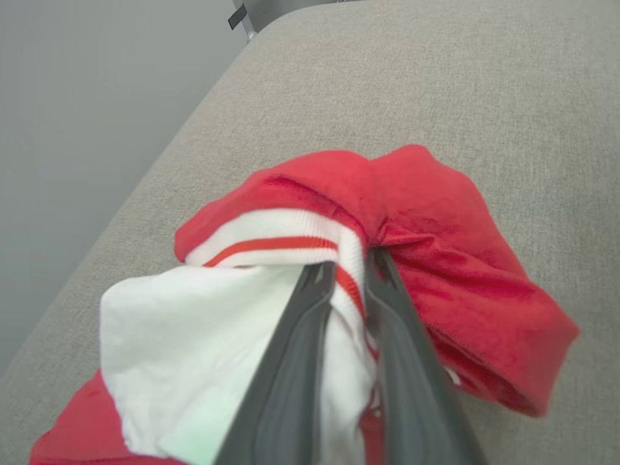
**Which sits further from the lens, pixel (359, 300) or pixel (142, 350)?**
pixel (142, 350)

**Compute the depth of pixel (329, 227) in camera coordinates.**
8.9cm

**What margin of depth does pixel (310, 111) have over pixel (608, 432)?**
16.1cm

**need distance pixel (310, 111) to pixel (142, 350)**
23.4cm

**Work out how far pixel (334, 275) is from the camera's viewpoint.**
8.0cm

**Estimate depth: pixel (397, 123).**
24.9cm

